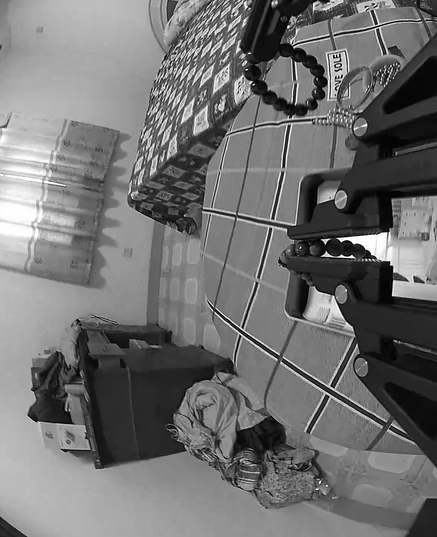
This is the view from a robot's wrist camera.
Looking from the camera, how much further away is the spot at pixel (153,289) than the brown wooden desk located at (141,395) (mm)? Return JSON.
{"result_mm": 1271}
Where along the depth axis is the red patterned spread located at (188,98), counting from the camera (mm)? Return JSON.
{"result_mm": 676}
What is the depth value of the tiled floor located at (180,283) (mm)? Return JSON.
{"result_mm": 1895}
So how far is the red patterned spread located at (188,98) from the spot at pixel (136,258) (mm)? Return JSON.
{"result_mm": 1705}
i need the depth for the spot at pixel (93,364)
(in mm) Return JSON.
{"result_mm": 898}
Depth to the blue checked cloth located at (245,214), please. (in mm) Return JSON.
{"result_mm": 353}
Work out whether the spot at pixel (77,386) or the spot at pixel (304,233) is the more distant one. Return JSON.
{"result": "spot at pixel (77,386)"}
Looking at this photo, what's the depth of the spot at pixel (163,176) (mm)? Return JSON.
{"result_mm": 891}
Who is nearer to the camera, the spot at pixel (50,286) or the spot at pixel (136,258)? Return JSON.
{"result": "spot at pixel (50,286)"}
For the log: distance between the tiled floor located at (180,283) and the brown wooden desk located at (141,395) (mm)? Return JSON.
{"result_mm": 1045}
